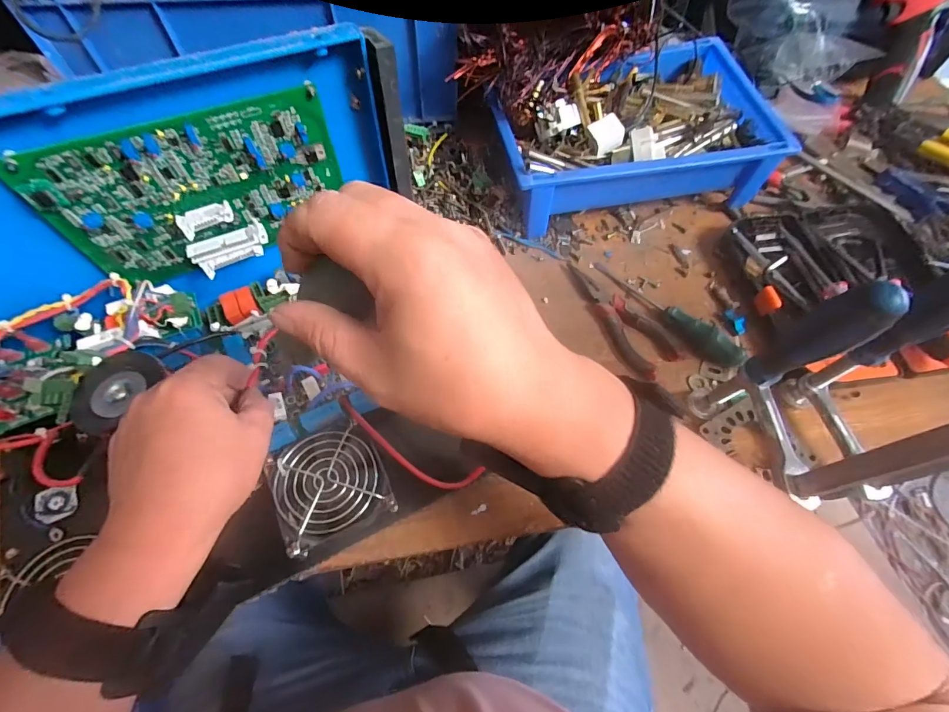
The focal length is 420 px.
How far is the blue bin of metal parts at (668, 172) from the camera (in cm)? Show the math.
Opposite edges: (522, 222), (800, 143)
True size across the view: about 35.3 cm
Size in pixels = sqrt((800 - 522)^2 + (222 - 143)^2) = 289 px
Distance from the camera = focal length * true size / size in pixels = 420 * 35.3 / 289 = 51.3 cm
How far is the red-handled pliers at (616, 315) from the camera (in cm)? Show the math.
Opposite edges: (568, 260), (669, 361)
True size across the view: about 15.1 cm
Size in pixels = sqrt((669 - 568)^2 + (361 - 260)^2) = 143 px
Distance from the camera = focal length * true size / size in pixels = 420 * 15.1 / 143 = 44.3 cm
